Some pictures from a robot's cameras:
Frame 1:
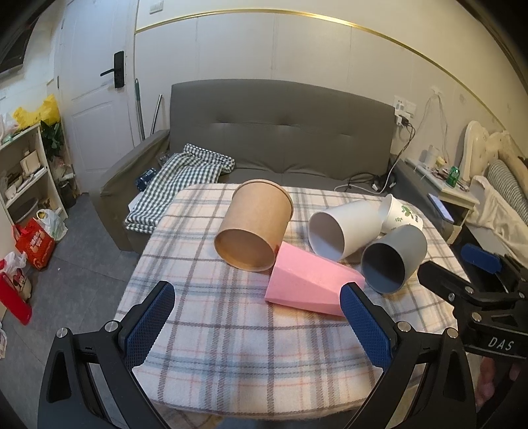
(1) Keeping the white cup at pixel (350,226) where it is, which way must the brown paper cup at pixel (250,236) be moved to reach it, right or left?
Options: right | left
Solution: right
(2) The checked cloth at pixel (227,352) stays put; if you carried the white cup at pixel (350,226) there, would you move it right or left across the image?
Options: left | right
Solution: left
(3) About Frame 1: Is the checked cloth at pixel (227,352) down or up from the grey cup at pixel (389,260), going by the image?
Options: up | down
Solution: down
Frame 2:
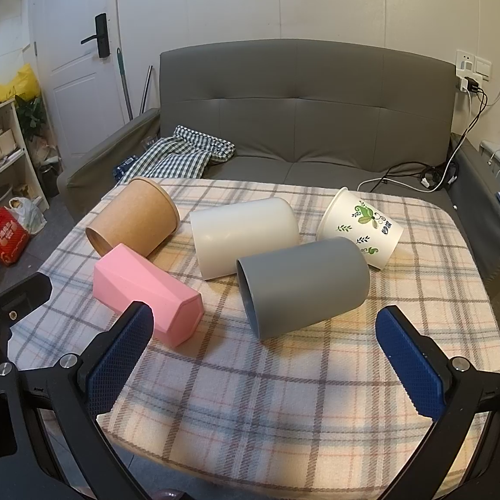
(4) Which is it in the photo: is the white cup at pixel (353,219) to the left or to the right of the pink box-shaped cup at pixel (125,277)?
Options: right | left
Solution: right
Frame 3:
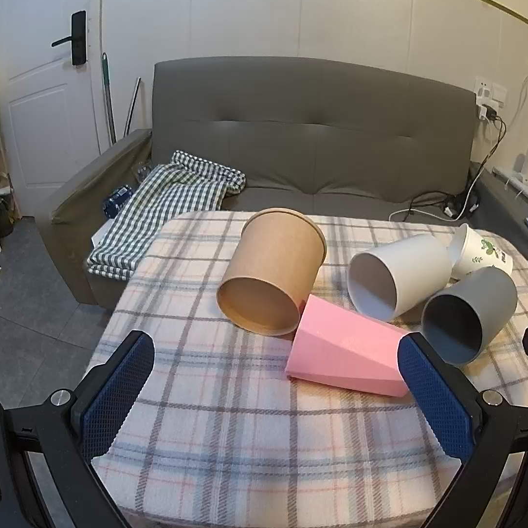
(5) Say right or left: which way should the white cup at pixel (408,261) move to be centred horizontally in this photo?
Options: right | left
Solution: left
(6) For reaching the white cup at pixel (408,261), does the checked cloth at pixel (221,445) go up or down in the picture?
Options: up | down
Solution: up
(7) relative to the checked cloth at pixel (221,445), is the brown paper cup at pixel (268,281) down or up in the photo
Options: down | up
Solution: up
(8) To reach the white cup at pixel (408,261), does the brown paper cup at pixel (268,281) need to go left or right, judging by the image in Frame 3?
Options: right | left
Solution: right
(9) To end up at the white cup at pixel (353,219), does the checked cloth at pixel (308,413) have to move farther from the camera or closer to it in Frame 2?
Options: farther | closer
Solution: farther
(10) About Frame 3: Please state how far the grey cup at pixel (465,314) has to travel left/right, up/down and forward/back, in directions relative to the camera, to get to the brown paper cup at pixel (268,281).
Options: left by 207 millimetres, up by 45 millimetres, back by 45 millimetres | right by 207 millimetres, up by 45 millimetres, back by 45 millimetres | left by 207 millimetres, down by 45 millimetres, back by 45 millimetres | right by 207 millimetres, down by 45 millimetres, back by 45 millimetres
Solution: left by 207 millimetres, up by 45 millimetres, back by 45 millimetres
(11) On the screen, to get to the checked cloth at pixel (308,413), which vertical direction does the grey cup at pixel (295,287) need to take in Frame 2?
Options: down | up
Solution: down
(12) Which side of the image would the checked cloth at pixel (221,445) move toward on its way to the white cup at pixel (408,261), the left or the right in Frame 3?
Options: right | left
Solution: right
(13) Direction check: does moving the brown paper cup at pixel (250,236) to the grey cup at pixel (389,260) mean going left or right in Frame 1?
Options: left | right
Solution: right
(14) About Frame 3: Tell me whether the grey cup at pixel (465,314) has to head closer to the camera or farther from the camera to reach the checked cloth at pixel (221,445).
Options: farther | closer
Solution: closer
